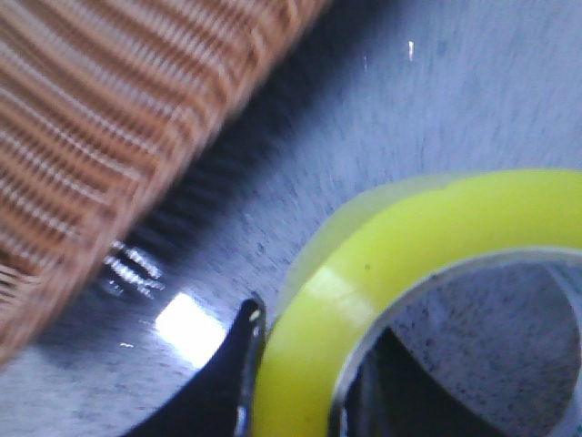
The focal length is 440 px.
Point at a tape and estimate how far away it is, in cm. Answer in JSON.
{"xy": [435, 223], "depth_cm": 7.9}
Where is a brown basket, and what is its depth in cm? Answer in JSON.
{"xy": [118, 88], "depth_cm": 22.9}
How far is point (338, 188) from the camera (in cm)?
22.2
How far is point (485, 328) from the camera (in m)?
0.204
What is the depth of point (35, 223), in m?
0.216
